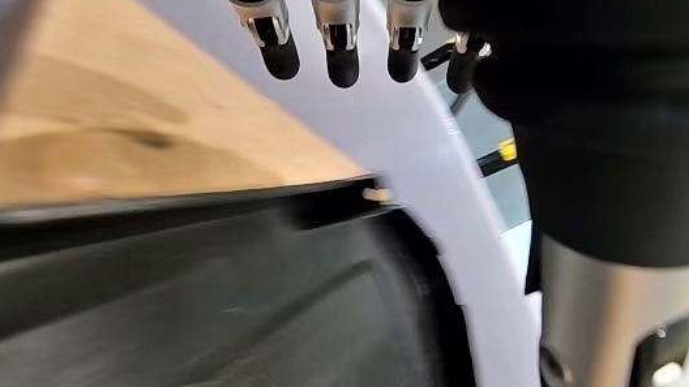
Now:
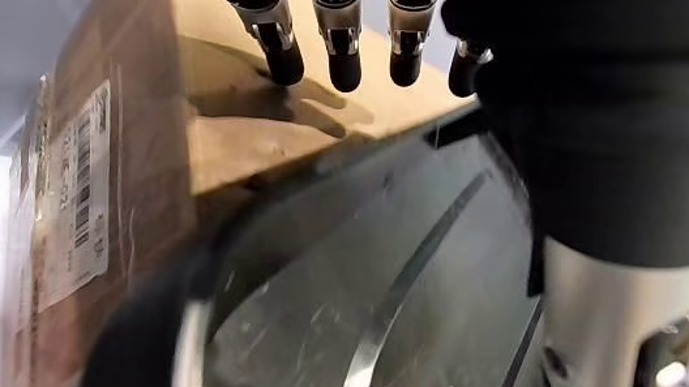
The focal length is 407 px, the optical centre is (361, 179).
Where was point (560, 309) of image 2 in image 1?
on the gripper
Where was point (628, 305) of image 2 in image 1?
on the gripper
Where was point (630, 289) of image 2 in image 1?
on the gripper
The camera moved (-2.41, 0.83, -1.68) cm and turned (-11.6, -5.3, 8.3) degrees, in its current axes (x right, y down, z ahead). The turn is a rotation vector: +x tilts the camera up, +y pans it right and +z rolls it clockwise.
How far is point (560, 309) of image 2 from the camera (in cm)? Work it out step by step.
Same point in image 1: it moves with the camera, so can't triangulate
Depth: about 7.7 cm
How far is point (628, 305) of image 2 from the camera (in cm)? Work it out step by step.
Same point in image 1: it moves with the camera, so can't triangulate
Depth: about 6.7 cm
